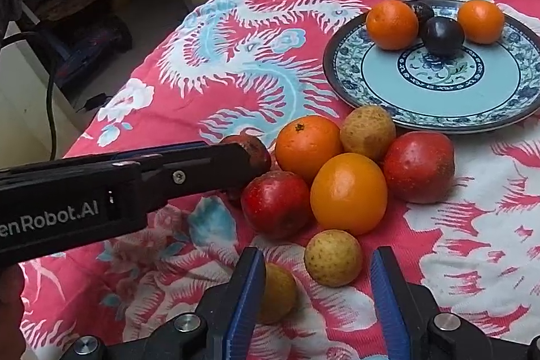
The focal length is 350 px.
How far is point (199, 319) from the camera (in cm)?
7.7
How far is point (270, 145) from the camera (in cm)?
19.8
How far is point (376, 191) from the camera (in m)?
0.138
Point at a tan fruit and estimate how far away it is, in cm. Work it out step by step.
Pixel: (333, 258)
Edge pixels: (308, 271), (360, 245)
Size in pixels = sqrt((360 - 308)^2 + (271 - 245)^2) = 58 px
Actual size: about 2.2 cm
Distance from the camera = focal length * actual size / size in pixels = 350 * 2.2 / 58 = 13.3 cm
